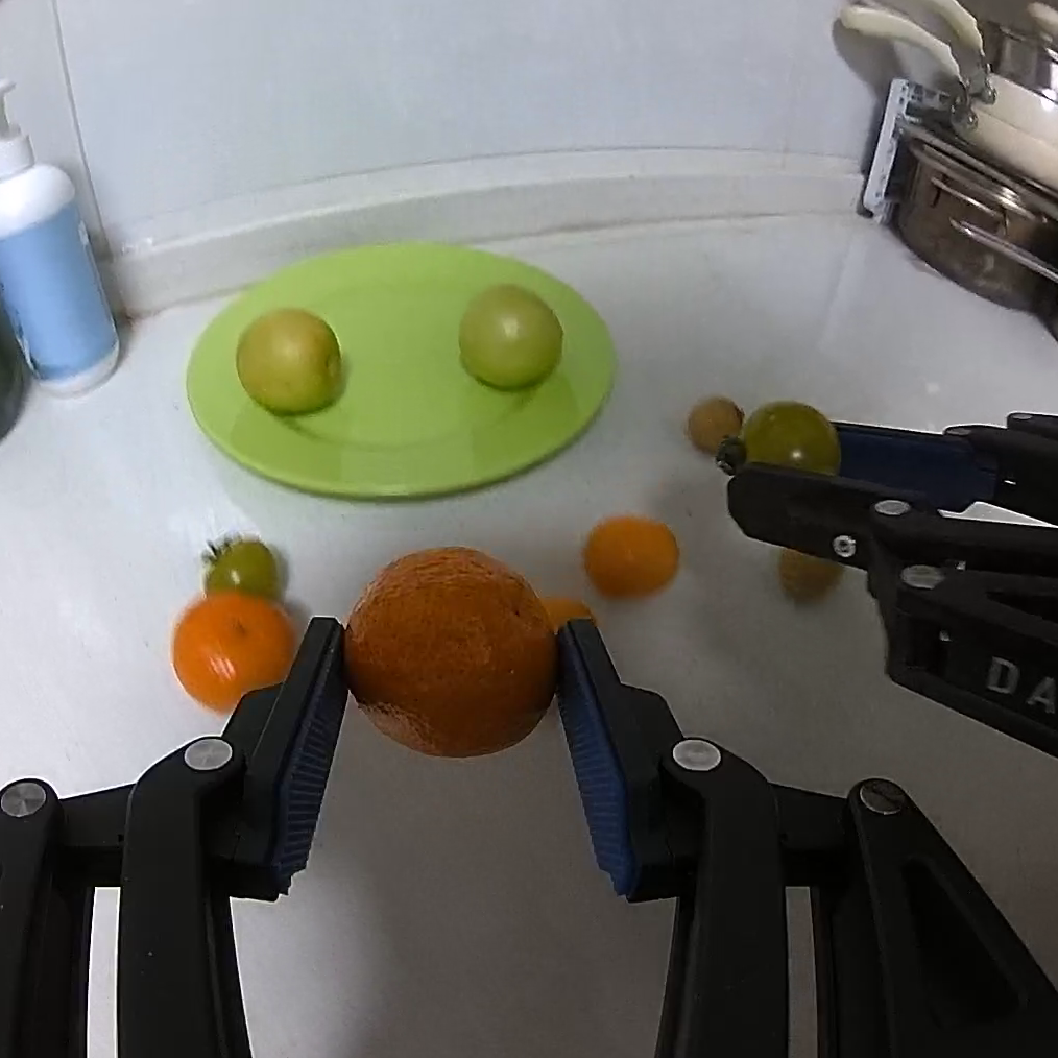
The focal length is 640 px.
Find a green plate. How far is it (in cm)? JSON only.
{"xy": [402, 458], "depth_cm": 27.4}
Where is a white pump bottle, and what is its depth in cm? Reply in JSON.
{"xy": [47, 275], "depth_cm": 27.9}
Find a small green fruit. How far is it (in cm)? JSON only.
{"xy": [245, 564], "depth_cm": 22.0}
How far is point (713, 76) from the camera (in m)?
0.428
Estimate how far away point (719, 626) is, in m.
0.226
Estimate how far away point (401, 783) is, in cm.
18.7
